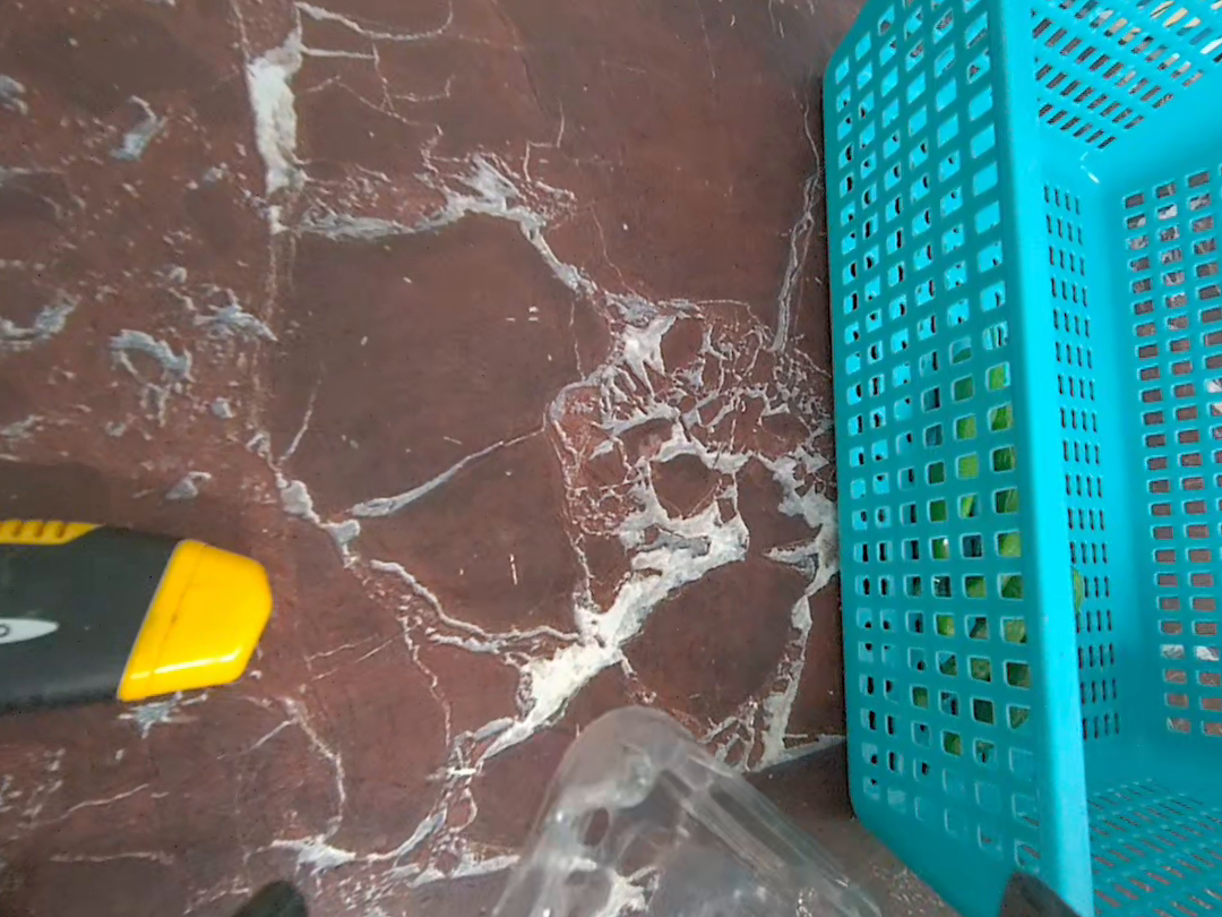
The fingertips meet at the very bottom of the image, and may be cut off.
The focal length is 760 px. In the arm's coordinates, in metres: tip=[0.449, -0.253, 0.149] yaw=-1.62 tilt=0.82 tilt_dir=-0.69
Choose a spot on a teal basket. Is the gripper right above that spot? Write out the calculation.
Teal basket: pixel (1152, 700)
Where the gripper would land: (388, 754)
Gap right in the picture ≈ 0.358 m
Gap up in the picture ≈ -0.008 m, after correcting for the viewing angle (in raw pixels, the point is above the landing spot)
Picture right, in the arm's axes = (cos(yaw), sin(yaw)) = (cos(-1.62), sin(-1.62)) = (-0.049, -0.999)
Picture up, in the arm's axes = (-sin(yaw), cos(yaw)) = (0.999, -0.049)
Move = gap right · picture right + gap up · picture up = 0.358 · (-0.049, -0.999) + (-0.008) · (0.999, -0.049) = (-0.026, -0.357) m
New position = tip + move = (0.449, -0.253) + (-0.026, -0.357) = (0.423, -0.610) m
Distance to move = √((-0.026)² + (-0.357)²) = 0.358 m
Lined up (within 0.02 m)? 0.358 ≥ 0.02, so no
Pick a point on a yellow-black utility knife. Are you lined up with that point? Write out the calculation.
Yellow-black utility knife: pixel (6, 615)
Where the gripper would land: (388, 754)
Gap right in the picture ≈ -0.080 m
Gap up in the picture ≈ 0.034 m
Picture right, in the arm's axes = (cos(yaw), sin(yaw)) = (cos(-1.62), sin(-1.62)) = (-0.049, -0.999)
Picture up, in the arm's axes = (-sin(yaw), cos(yaw)) = (0.999, -0.049)
Move = gap right · picture right + gap up · picture up = -0.080 · (-0.049, -0.999) + 0.034 · (0.999, -0.049) = (0.038, 0.078) m
New position = tip + move = (0.449, -0.253) + (0.038, 0.078) = (0.487, -0.175) m
Distance to move = √(0.038² + 0.078²) = 0.087 m
Lined up (within 0.02 m)? 0.087 ≥ 0.02, so no
